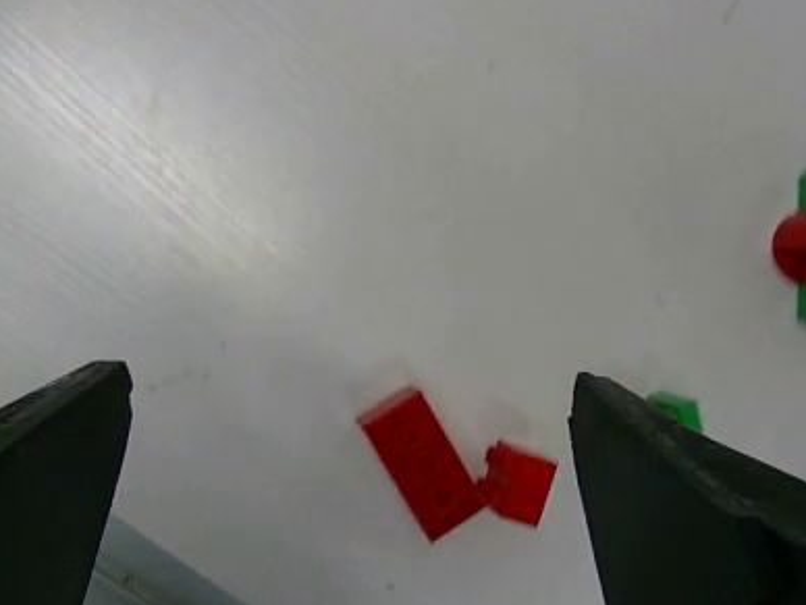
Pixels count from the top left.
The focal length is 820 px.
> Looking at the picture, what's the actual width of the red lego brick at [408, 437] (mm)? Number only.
31
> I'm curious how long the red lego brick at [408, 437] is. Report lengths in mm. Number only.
67
